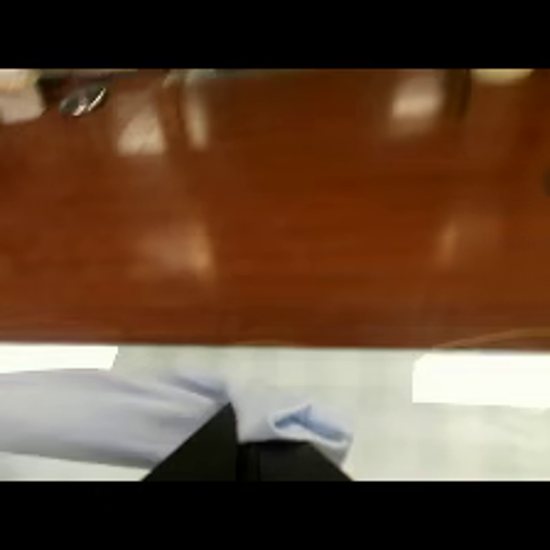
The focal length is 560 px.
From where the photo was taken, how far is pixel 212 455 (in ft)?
0.475

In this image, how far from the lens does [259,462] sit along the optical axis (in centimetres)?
15.0

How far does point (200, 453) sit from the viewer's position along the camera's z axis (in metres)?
0.147
